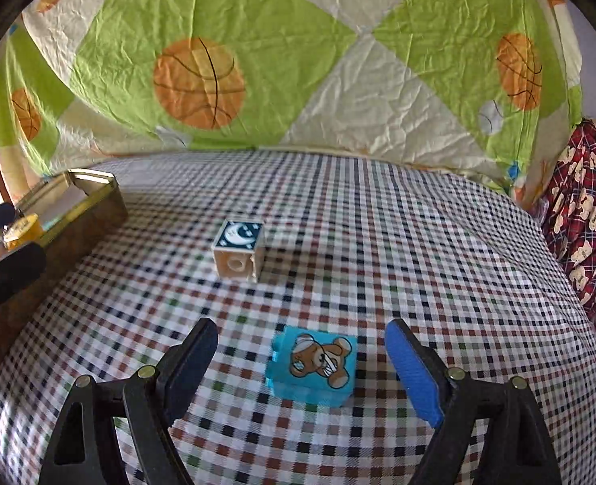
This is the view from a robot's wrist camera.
The z-distance from the camera to the point at 130,212 is 25.0 centimeters.
From the look of it, the point at 163,67 is 26.6 centimeters from the camera.
Relative to the point at 216,428, the point at 247,325 is further back by 5.5 centimeters.
The point at 203,262 has a depth from the camera of 19.5 centimeters.
The z-distance from the camera to the point at 437,276 is 19.5 centimeters.
The camera is separated from the point at 106,128 by 33.8 centimeters.
